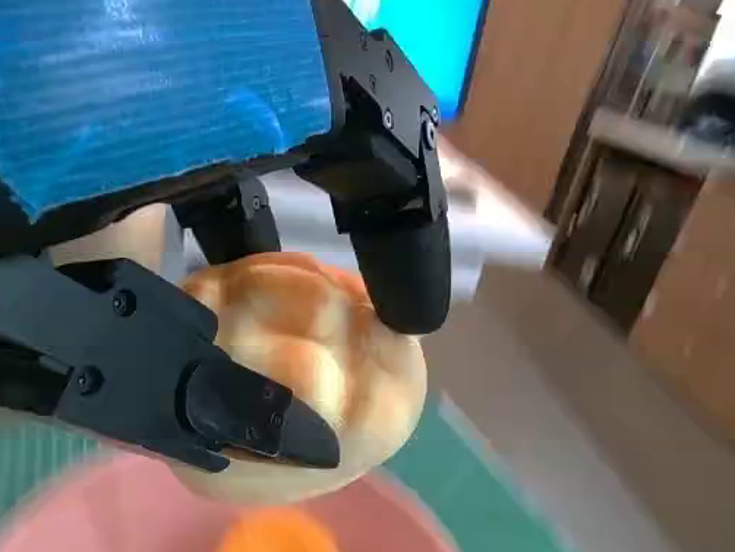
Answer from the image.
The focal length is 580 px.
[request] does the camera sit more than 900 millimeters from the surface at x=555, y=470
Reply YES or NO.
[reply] YES
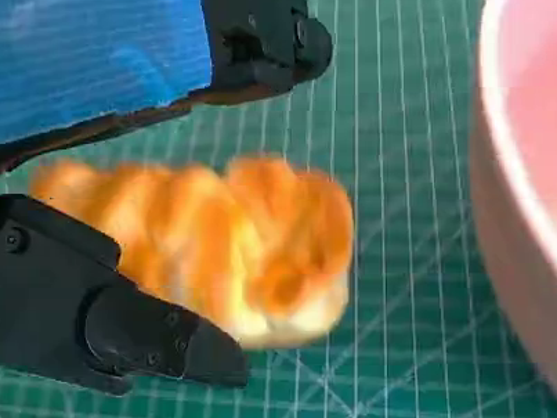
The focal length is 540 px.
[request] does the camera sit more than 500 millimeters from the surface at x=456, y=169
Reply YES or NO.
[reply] NO
